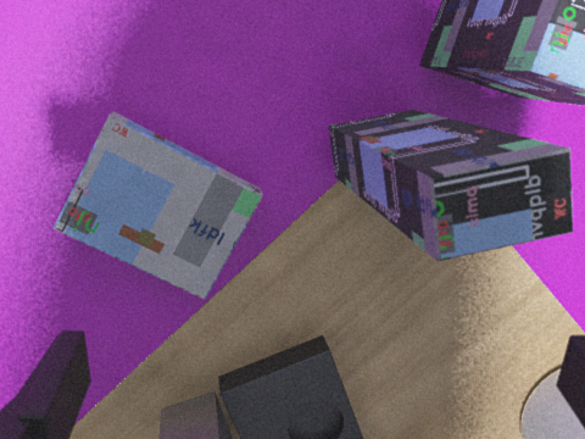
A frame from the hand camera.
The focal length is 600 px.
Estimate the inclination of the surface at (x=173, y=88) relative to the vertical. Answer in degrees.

90°

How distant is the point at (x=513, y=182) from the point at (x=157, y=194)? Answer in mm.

150 millimetres

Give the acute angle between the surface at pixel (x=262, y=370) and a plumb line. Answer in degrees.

1°

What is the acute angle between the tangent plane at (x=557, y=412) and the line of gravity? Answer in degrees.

0°

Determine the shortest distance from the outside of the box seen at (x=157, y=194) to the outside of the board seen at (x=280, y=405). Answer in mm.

48 millimetres

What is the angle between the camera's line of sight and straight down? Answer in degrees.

18°

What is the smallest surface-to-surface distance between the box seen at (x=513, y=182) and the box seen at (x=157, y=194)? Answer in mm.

36 millimetres

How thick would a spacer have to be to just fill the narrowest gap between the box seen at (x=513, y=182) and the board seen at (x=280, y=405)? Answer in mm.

82 millimetres

